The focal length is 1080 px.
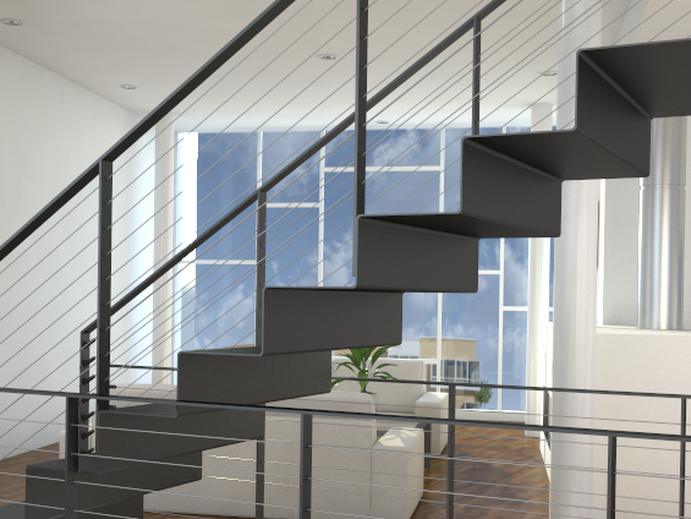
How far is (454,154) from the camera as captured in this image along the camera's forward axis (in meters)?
9.15

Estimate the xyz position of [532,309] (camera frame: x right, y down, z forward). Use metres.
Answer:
(1.35, 0.36, 7.97)

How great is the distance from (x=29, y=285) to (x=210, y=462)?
2.38 meters

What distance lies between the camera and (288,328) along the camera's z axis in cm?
273

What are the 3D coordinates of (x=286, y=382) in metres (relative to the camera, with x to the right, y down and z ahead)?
(-0.18, 0.37, 3.26)

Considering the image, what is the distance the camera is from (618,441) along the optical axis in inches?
179

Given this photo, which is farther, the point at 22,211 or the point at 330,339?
the point at 22,211

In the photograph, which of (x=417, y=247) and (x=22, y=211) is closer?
(x=417, y=247)

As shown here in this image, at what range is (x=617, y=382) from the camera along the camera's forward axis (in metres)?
4.57

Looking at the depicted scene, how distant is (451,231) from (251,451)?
2.01m

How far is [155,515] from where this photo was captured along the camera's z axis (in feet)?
15.4

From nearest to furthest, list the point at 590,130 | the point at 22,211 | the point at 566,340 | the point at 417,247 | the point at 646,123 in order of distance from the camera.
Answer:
the point at 590,130 → the point at 417,247 → the point at 646,123 → the point at 566,340 → the point at 22,211

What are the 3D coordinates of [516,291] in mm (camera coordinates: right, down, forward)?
(1395, 270, 9037)

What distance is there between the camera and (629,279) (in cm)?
647

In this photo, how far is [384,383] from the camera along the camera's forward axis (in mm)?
7311

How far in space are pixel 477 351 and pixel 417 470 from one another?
13.6ft

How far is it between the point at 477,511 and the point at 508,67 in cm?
296

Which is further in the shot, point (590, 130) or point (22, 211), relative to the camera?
point (22, 211)

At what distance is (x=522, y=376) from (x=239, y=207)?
575 cm

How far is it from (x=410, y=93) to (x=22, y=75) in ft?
8.75

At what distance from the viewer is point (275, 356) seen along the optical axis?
10.5ft

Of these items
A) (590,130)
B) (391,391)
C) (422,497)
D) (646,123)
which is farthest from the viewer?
(391,391)

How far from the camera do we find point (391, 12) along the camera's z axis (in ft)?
18.1
